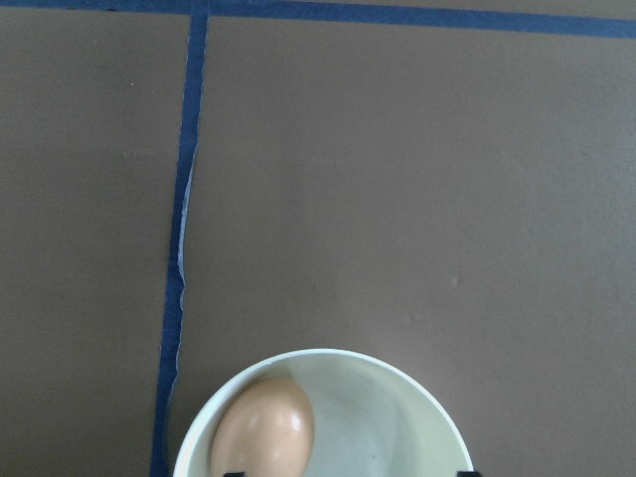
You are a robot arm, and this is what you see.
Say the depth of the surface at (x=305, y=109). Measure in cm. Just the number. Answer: 24.1
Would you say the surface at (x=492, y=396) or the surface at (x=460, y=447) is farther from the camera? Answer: surface at (x=492, y=396)
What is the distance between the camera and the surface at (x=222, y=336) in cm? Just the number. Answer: 23.6
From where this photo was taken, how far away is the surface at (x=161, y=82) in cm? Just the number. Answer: 24.4
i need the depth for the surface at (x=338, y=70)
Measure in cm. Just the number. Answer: 24.1
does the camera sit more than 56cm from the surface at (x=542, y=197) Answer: No.
